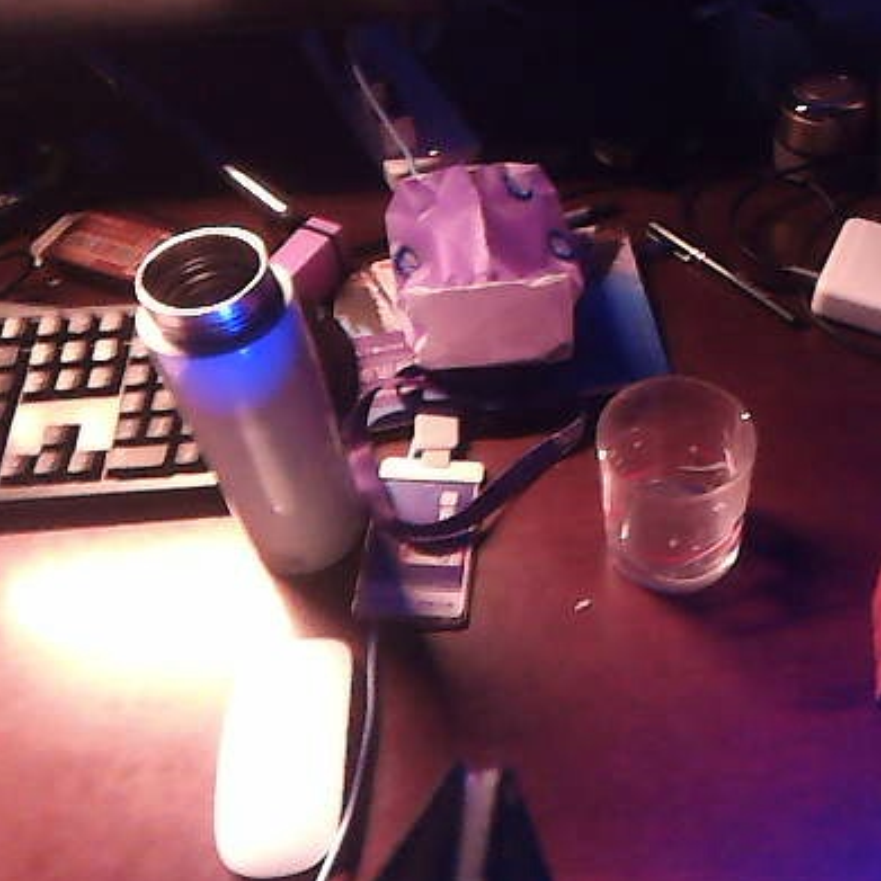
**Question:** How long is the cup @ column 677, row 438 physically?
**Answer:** Somewhere around 0.115 meters.

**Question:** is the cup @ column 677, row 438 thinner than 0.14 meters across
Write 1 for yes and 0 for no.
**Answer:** 1

